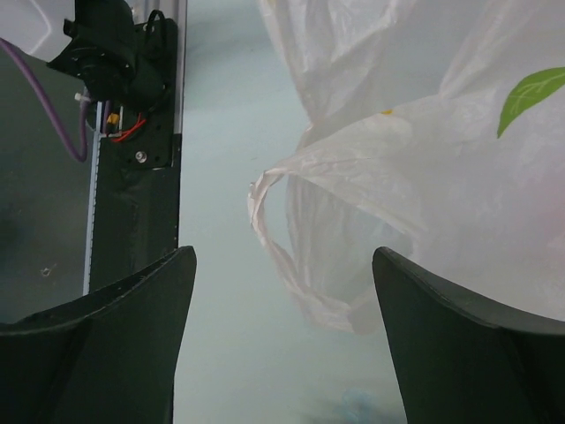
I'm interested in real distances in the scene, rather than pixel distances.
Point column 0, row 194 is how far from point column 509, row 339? ~61.9 centimetres
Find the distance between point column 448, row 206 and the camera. ~33.3 centimetres
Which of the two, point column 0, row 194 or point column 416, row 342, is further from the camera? point column 0, row 194
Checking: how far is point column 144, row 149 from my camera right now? ~43.3 centimetres
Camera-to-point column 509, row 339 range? ~5.8 centimetres
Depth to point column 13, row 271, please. ~46.2 centimetres
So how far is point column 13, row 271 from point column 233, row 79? ~39.1 centimetres
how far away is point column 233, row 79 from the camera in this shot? ~42.5 centimetres
